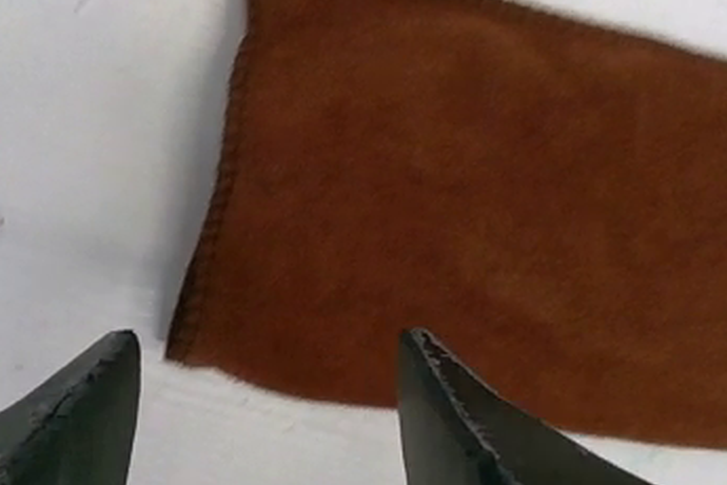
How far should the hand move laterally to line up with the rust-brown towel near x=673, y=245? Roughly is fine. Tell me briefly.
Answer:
Looks like 12 cm right.
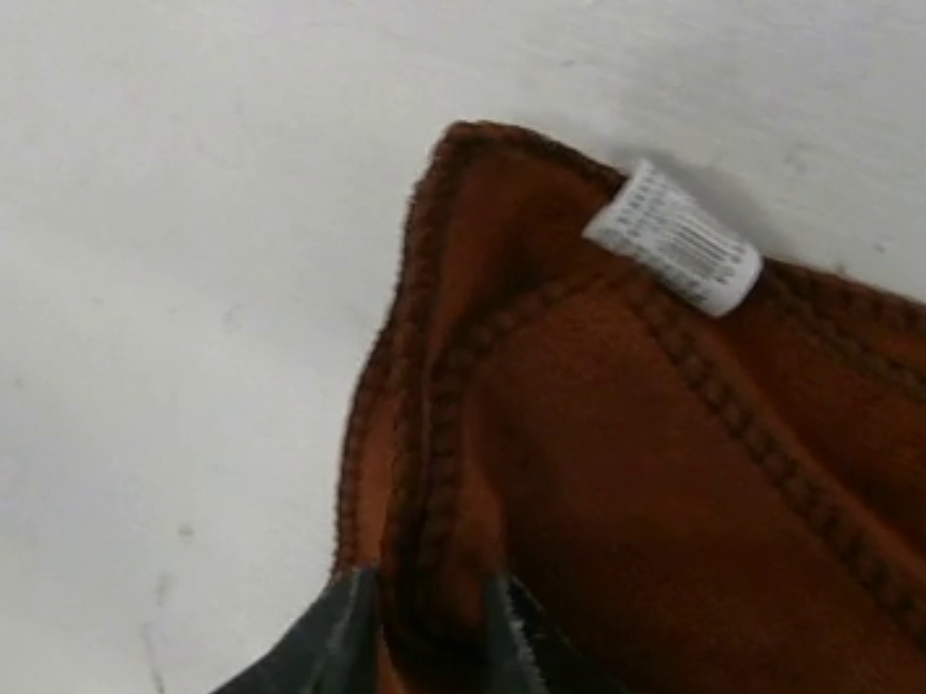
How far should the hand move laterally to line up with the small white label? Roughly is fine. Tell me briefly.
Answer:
Looks like 3 cm right.
